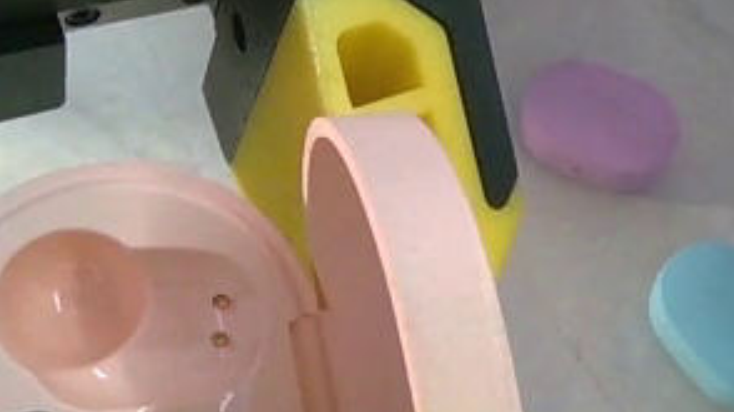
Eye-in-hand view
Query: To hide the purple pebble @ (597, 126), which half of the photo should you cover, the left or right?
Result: right
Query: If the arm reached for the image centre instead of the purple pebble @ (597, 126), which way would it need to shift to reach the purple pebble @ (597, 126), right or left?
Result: right
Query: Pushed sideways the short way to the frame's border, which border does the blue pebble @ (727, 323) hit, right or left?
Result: right
